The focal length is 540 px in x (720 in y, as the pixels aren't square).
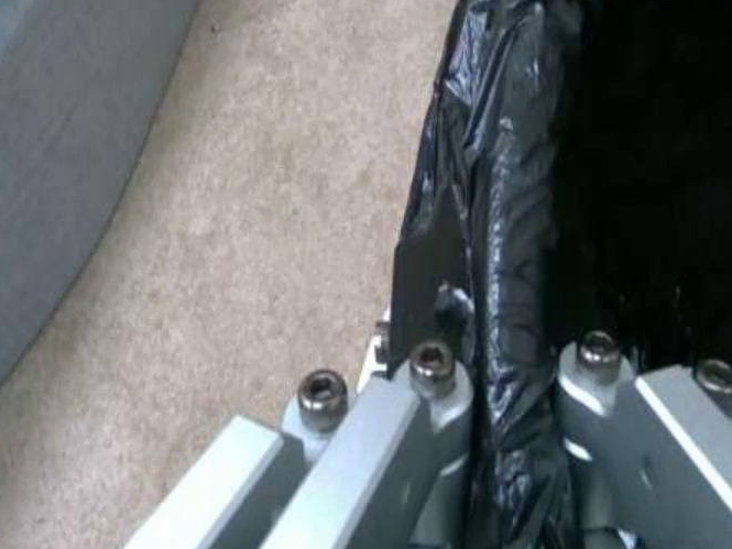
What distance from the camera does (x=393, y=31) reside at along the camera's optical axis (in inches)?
22.78

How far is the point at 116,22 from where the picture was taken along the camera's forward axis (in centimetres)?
53.1

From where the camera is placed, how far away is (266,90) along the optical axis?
581mm

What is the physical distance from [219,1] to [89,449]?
1.368ft

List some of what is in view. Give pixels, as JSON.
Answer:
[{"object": "black bag", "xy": [649, 108]}]

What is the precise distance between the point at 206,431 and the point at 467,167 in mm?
359

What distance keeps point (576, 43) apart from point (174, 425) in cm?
40.0

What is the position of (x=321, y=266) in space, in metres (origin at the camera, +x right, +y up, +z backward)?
(-0.037, 0.005, -0.477)

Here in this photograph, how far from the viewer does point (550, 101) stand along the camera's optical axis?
0.12 metres

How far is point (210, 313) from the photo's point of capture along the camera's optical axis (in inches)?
19.03

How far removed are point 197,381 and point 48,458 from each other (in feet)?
0.41

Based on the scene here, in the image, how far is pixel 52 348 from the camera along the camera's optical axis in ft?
1.66

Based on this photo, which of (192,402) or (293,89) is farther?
(293,89)

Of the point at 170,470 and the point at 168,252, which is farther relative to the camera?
the point at 168,252

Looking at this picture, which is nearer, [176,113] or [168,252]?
[168,252]

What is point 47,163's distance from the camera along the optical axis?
1.581 ft

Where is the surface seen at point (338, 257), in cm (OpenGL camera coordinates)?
(-2.3, 1.1, -47.6)

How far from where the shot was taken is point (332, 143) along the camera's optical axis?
0.53 m
